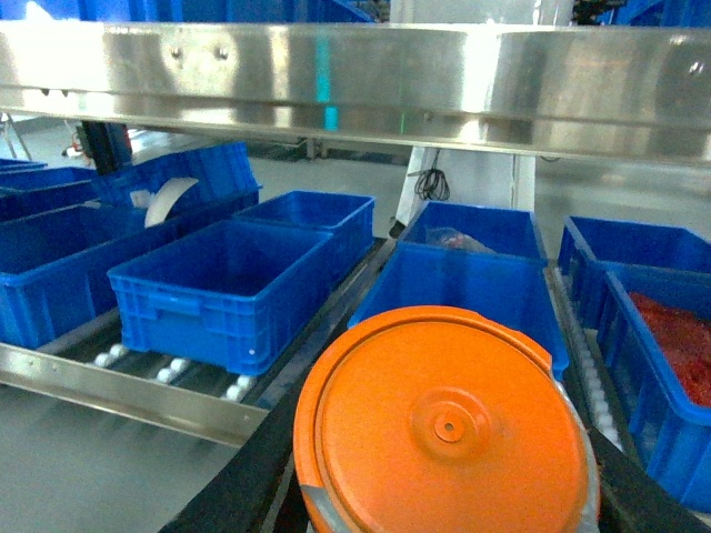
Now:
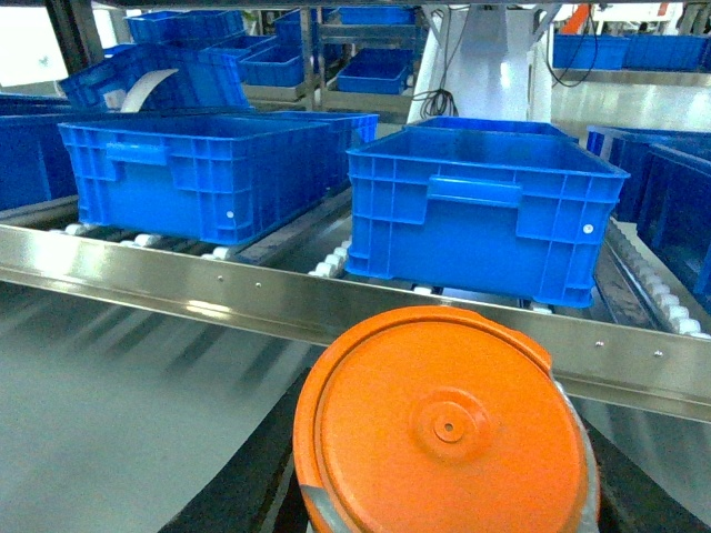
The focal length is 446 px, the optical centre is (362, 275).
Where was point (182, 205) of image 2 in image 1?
[211, 342]
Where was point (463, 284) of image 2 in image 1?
hidden
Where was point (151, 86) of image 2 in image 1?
[175, 196]
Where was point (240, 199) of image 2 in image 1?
[260, 339]
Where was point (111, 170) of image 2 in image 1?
[152, 312]
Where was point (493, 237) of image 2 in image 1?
hidden
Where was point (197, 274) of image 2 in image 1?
[226, 413]
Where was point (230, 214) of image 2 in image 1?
[252, 352]
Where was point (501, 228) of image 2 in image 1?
hidden
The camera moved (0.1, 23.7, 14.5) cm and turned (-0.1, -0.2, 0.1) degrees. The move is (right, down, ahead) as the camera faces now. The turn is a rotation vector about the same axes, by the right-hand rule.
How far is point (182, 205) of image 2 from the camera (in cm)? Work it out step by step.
Match in image 1: (211, 342)
Lens distortion: small
Corrected for the turn = (211, 342) rotated by (0.1, 0.2, -0.1) degrees = (213, 341)
Parallax in y = 341 - 205 = 136 px
Pixels from centre = 341 - 275 = 66 px
Depth = (focal length * move down - pixels from centre * move ahead) / parallax = (446 * 23.7 - 66 * 14.5) / 136 = (10570.2 - 957) / 136 = 9613.2 / 136 = 70.7 cm
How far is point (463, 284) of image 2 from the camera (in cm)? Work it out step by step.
Match in image 1: hidden, so can't triangulate
Estimated depth ≈ 59.4 cm
